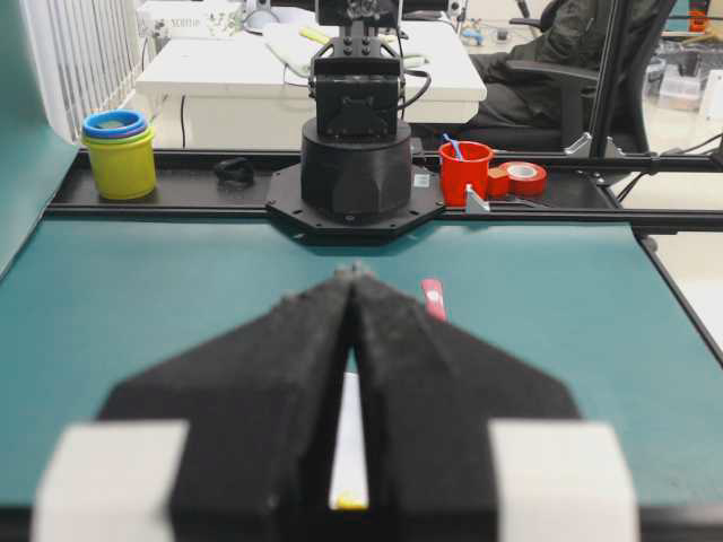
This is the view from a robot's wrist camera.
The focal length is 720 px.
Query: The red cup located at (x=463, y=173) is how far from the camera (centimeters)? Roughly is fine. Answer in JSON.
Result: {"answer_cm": 80}
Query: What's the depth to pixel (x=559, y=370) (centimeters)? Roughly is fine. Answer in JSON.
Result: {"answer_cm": 57}
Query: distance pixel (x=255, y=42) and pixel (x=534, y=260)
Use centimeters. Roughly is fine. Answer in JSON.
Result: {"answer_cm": 108}
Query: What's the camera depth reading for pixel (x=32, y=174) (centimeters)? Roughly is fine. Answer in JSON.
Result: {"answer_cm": 75}
